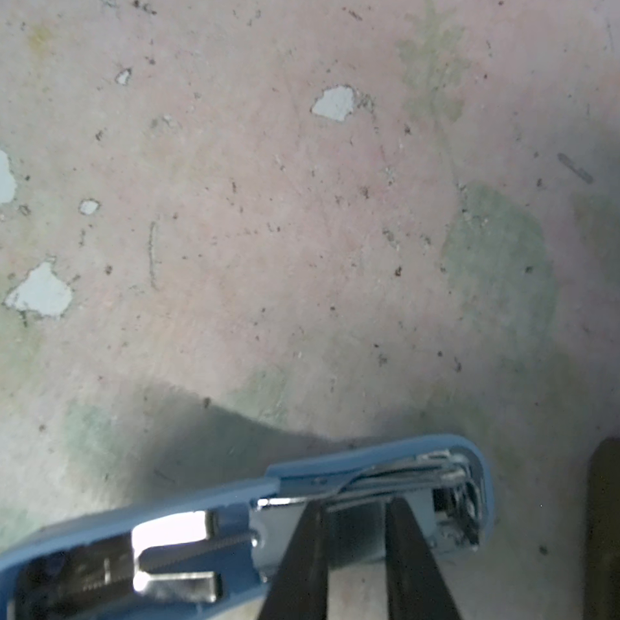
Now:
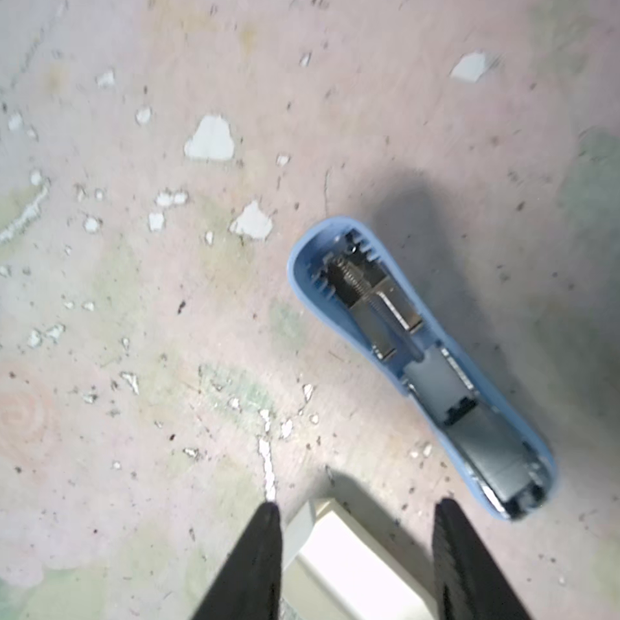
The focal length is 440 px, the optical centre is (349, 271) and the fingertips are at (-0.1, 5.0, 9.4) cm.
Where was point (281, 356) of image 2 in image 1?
[83, 483]
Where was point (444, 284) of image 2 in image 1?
[309, 370]
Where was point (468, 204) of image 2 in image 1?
[337, 269]
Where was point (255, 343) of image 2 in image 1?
[42, 468]
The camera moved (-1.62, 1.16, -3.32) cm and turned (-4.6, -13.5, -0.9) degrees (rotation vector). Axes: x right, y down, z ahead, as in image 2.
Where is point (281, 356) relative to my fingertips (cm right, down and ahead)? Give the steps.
Match in image 1: (83, 483)
Lens distortion: small
With the camera's turn undone = (83, 483) rotated by (4.6, 13.5, 0.9) degrees = (212, 419)
Parallax in x = 212 - 281 = -69 px
Pixels from centre = 212 - 349 = -137 px
Depth = (focal length * move right - pixels from centre * move ahead) / parallax = (440 * (-1.62) - (-137) * (-3.32)) / (-69) = (-712.8 - 454.84) / (-69) = -1167.64 / (-69) = 16.9 cm
Right of the camera ≈ -2.6 cm
Down from the camera ≈ 3.1 cm
Offset = (right, down, depth) - fingertips = (-2.6, 3.1, 16.9) - (-0.1, 5.0, 9.4) = (-2.5, -1.9, 7.5) cm
If I closed now, would that point be between the fingertips? no
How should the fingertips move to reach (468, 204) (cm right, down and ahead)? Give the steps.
Match in image 1: (337, 269)
Lens distortion: small, but non-square pixels can throw off triangulation
Depth ≈ 15.3 cm
Right of the camera = (x - centre x) * depth / focal length = (468 - 349) * 15.3 / 440 = 4.1 cm
Down from the camera = (y - centre y) * depth / focal length = (204 - 271) * 15.3 / 440 = -2.3 cm
Offset = (right, down, depth) - fingertips = (4.1, -2.3, 15.3) - (-0.1, 5.0, 9.4) = (4.2, -7.3, 5.9) cm
If I closed now, would that point be between the fingertips? no
